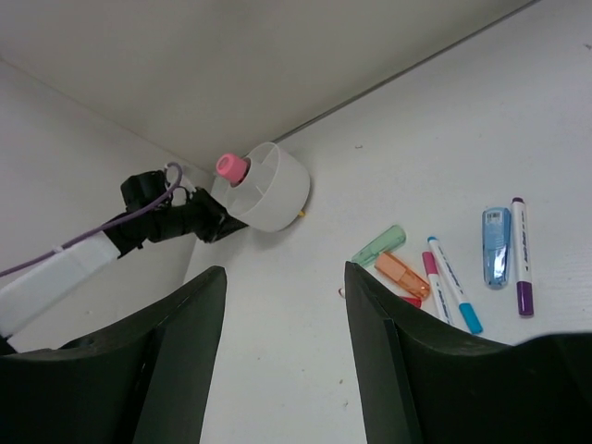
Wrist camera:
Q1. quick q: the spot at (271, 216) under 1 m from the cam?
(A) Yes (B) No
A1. (A) Yes

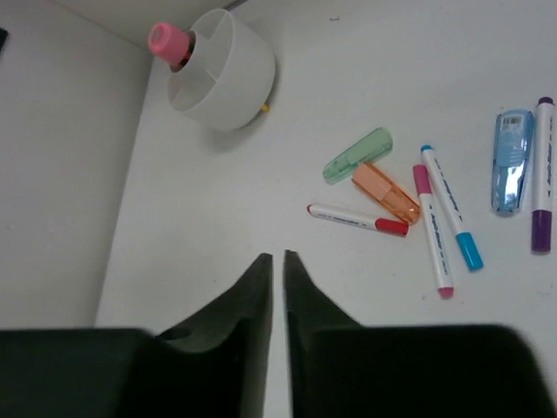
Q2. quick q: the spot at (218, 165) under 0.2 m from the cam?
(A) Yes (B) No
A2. (B) No

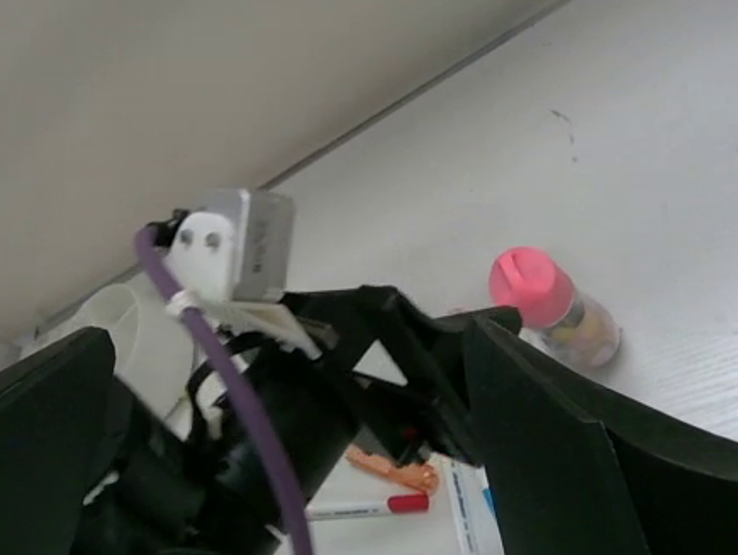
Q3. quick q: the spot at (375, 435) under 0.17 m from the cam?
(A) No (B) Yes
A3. (A) No

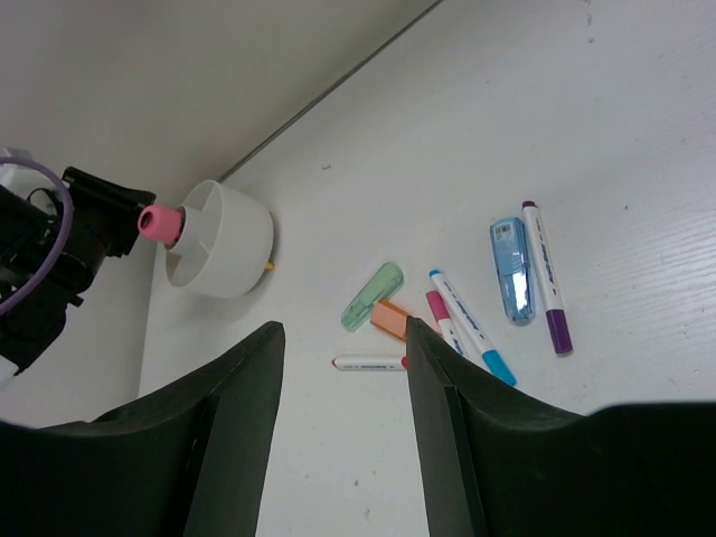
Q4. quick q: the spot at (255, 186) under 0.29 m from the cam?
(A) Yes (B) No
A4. (B) No

